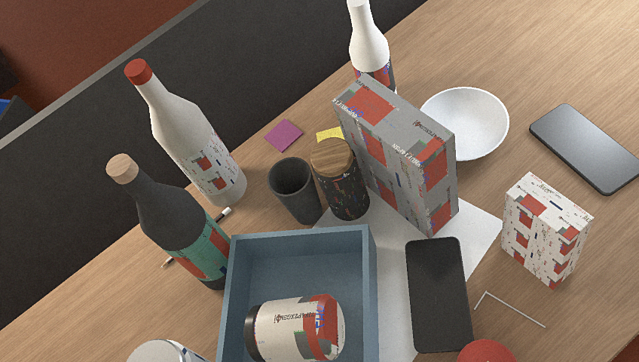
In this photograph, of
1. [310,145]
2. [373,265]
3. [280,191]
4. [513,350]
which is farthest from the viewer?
[310,145]

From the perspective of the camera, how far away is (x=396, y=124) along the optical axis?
0.665 meters

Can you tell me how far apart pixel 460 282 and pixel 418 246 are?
0.079 m

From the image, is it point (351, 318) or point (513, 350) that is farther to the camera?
point (351, 318)

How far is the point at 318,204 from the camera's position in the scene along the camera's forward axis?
82.8 cm

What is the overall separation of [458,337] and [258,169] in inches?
16.84

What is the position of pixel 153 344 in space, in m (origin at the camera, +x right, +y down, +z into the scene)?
(-0.200, 0.196, 0.655)

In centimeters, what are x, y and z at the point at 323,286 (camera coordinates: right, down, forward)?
(0.6, 15.3, 79.2)

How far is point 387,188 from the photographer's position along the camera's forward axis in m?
0.781

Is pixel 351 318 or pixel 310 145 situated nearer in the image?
pixel 351 318

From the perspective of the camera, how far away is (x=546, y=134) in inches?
32.58

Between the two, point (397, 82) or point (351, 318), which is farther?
point (397, 82)

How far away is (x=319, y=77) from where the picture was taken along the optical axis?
120.8 cm

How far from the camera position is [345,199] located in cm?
77.7

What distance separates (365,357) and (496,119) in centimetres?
43.0

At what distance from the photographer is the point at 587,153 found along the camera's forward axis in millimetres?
796

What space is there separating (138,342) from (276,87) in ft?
1.882

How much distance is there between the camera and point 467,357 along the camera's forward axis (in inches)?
25.26

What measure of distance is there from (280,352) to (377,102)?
0.328 m

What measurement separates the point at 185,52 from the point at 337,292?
49.4 cm

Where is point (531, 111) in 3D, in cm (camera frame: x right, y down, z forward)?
(33.6, -10.9, 86.4)

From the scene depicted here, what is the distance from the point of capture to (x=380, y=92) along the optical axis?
69.7 cm

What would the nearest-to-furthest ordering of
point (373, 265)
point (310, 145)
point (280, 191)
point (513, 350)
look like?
1. point (513, 350)
2. point (373, 265)
3. point (280, 191)
4. point (310, 145)
